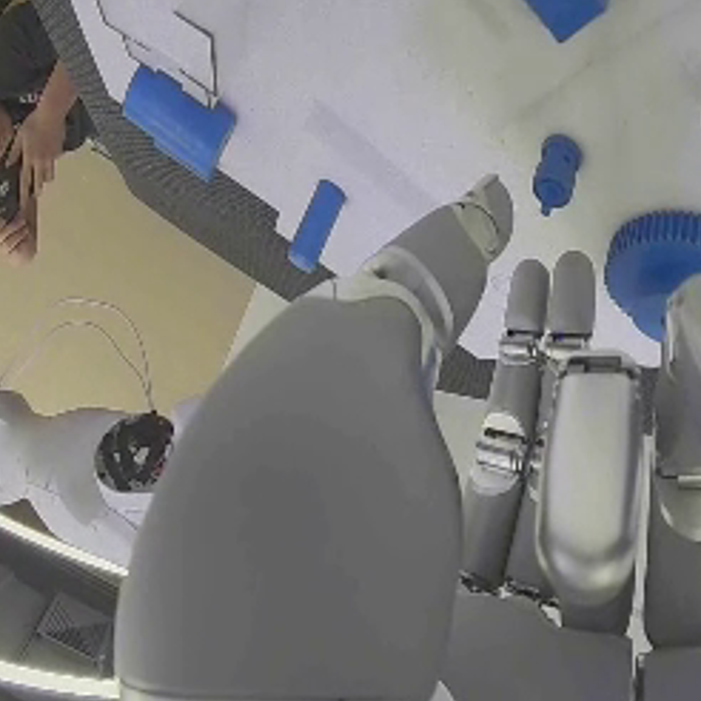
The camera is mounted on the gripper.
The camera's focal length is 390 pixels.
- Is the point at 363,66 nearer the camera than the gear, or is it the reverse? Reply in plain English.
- For the point at 363,66 versus the gear, closer to the camera is the gear.
